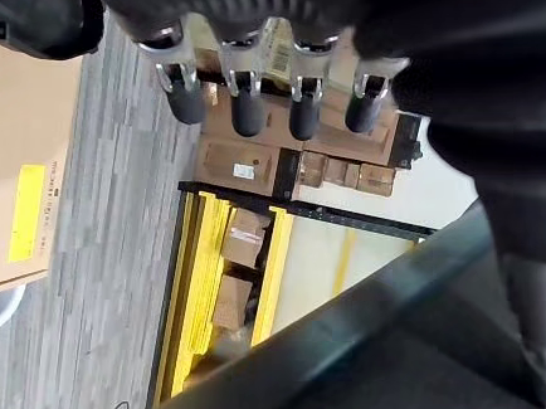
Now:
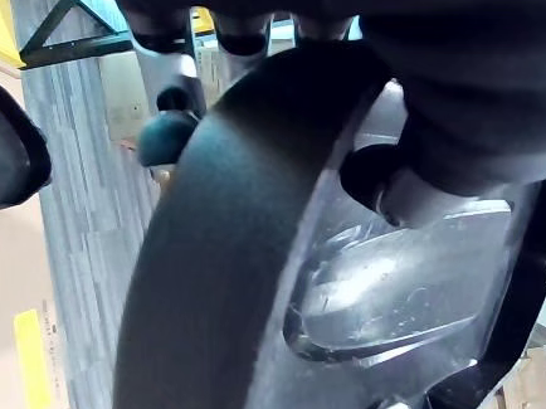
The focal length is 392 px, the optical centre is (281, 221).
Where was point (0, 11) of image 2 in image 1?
out of view
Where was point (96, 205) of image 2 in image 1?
[138, 101]
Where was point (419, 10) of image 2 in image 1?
on the gripper
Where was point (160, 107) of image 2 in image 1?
moved
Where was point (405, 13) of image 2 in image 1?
on the gripper
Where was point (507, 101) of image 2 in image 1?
on the gripper
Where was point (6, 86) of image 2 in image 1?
out of view
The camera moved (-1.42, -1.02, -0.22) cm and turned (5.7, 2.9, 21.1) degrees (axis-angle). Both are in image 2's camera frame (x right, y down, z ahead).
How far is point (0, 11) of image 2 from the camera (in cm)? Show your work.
Same point in image 1: out of view, so can't triangulate
Depth ≈ 83.3 cm
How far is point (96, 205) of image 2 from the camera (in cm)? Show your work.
Same point in image 1: (138, 101)
Lens distortion: small
With the camera's turn undone = (138, 101) rotated by (-5.7, -2.9, -21.1) degrees = (91, 202)
Parallax in x = 91 − 96 = -5 px, too small to triangulate
Depth ≈ 144.0 cm
